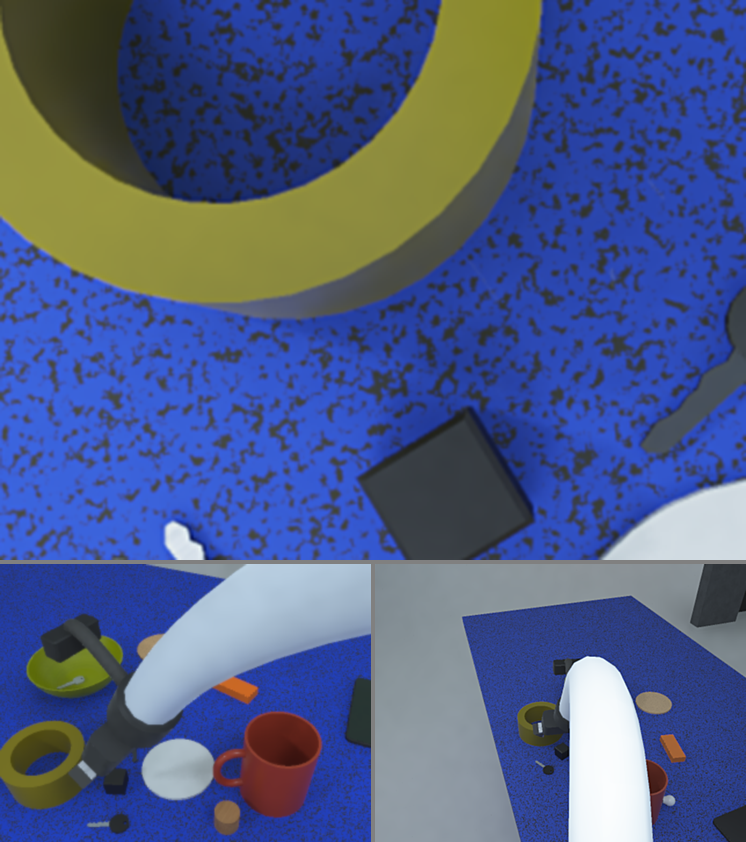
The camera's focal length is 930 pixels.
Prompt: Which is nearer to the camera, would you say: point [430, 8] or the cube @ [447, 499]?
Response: the cube @ [447, 499]

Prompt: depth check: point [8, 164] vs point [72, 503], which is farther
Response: point [72, 503]

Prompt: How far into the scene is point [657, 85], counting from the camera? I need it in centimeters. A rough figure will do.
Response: 20 centimetres

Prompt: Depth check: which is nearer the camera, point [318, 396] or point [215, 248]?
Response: point [215, 248]

